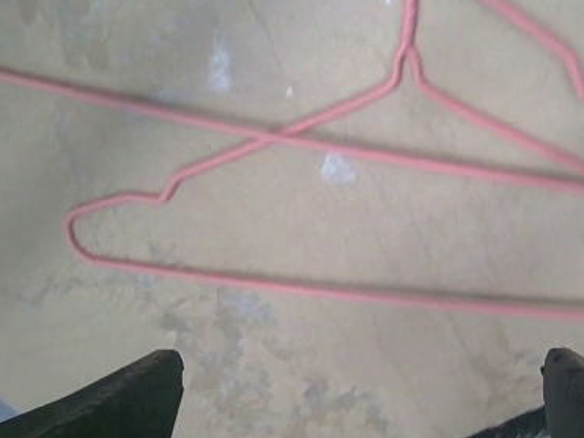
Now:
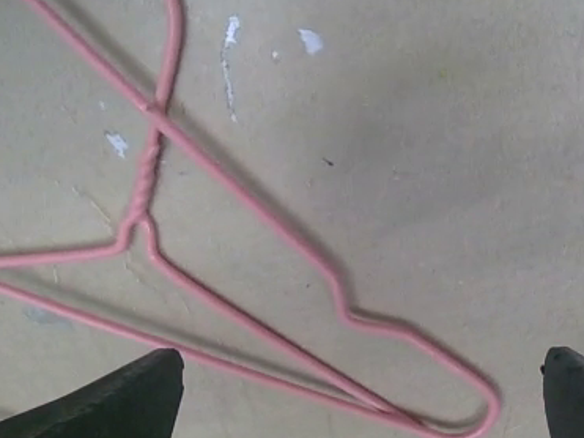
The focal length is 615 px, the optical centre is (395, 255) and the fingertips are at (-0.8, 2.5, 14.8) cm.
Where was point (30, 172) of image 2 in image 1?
[323, 38]
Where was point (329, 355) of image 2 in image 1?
[572, 144]
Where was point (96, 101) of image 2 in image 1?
out of view
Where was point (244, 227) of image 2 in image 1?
[490, 36]
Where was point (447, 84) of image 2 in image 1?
out of view
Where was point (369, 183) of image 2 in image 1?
out of view
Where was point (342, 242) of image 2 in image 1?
[572, 26]
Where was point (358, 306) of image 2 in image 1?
out of view
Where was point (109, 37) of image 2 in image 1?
out of view
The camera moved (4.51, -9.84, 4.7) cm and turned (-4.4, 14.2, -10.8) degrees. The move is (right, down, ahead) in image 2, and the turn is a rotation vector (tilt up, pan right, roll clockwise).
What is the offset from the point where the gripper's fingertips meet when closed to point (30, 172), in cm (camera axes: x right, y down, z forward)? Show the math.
Match in image 1: (323, 38)
Lens distortion: small
With the camera's turn undone = (323, 38) rotated by (4.4, -14.2, 10.8) degrees = (208, -56)
Shift in y = -56 - 172 = -228 px
Pixels from centre = -56 - 255 = -311 px
Depth = (focal length * move down - pixels from centre * move ahead) / shift = (615 * (-9.84) - (-311) * 4.7) / (-228) = (-6051.6 - (-1461.7)) / (-228) = -4589.9 / (-228) = 20.1 cm
Right of the camera ~ -12.1 cm
Down from the camera ~ -2.8 cm
Offset = (right, down, depth) - fingertips = (-12.1, -2.8, 20.1) - (-0.8, 2.5, 14.8) = (-11.3, -5.3, 5.3) cm
Would the fingertips close on that exact spot? no
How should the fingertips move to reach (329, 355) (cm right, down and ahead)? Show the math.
Match in image 1: (572, 144)
Lens distortion: small
With the camera's turn undone = (572, 144) rotated by (4.4, -14.2, 10.8) degrees = (438, 121)
Shift in y = 121 - 355 = -234 px
Pixels from centre = 121 - 255 = -134 px
Depth = (focal length * move down - pixels from centre * move ahead) / shift = (615 * (-9.84) - (-134) * 4.7) / (-234) = (-6051.6 - (-629.8)) / (-234) = -5421.8 / (-234) = 23.2 cm
Right of the camera = (x - centre x) * depth / focal length = (329 - 395) * 23.2 / 615 = -2.5 cm
Down from the camera = (y - centre y) * depth / focal length = (355 - 255) * 23.2 / 615 = 3.8 cm
Offset = (right, down, depth) - fingertips = (-2.5, 3.8, 23.2) - (-0.8, 2.5, 14.8) = (-1.7, 1.3, 8.4) cm
Would the fingertips close on that exact spot? no
